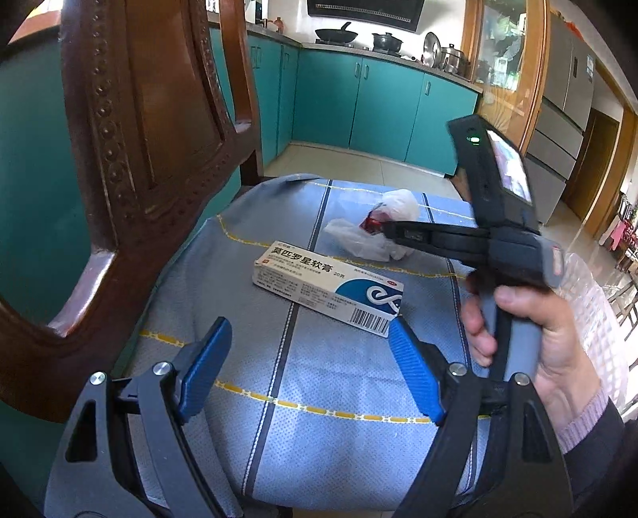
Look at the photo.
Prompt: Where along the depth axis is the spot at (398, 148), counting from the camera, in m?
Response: ~1.562 m

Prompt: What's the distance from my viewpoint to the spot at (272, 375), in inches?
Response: ~6.5 in

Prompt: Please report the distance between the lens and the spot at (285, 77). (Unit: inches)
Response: ~44.4 in

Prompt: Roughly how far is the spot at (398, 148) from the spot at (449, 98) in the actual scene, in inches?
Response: ~22.3 in

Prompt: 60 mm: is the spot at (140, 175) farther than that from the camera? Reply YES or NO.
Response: YES

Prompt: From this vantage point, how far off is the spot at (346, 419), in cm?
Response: ~14.3 cm

